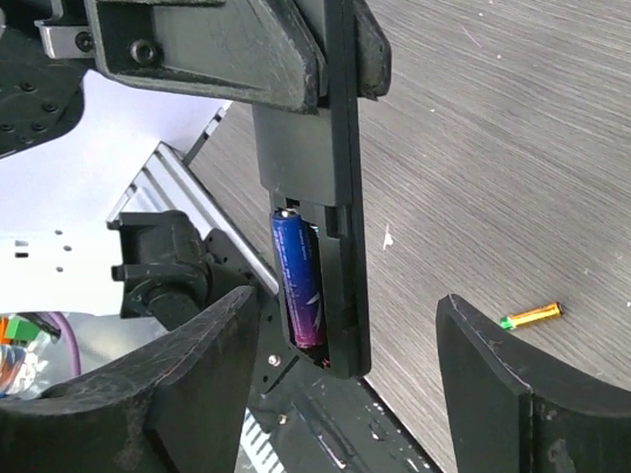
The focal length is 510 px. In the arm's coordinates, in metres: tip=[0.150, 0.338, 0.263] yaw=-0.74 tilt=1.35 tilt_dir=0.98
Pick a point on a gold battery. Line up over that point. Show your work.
Gold battery: at (548, 312)
Where the gripper would land: (346, 303)
Error right in the image ≈ 0.005 m
Error up in the image ≈ 0.057 m
Image right, in the arm's axes = (cos(yaw), sin(yaw)) = (cos(-0.74), sin(-0.74)) = (0.738, -0.674)
Image up, in the arm's axes = (-sin(yaw), cos(yaw)) = (0.674, 0.738)
Move = error right · image right + error up · image up = 0.005 · (0.738, -0.674) + 0.057 · (0.674, 0.738) = (0.042, 0.039) m
New position = tip + move = (0.150, 0.338) + (0.042, 0.039) = (0.192, 0.377) m
Length of the move = √(0.042² + 0.039²) = 0.057 m
Lined up to begin with (within 0.02 m)? 0.057 ≥ 0.02, so no
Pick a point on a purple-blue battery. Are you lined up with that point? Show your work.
Purple-blue battery: at (289, 230)
Where the gripper would land: (346, 303)
Error right in the image ≈ -0.007 m
Error up in the image ≈ 0.018 m
Image right, in the arm's axes = (cos(yaw), sin(yaw)) = (cos(-0.74), sin(-0.74)) = (0.738, -0.674)
Image up, in the arm's axes = (-sin(yaw), cos(yaw)) = (0.674, 0.738)
Move = error right · image right + error up · image up = -0.007 · (0.738, -0.674) + 0.018 · (0.674, 0.738) = (0.007, 0.018) m
New position = tip + move = (0.150, 0.338) + (0.007, 0.018) = (0.157, 0.356) m
Length of the move = √(0.007² + 0.018²) = 0.019 m
Lined up (within 0.02 m)? 0.019 < 0.02, so yes
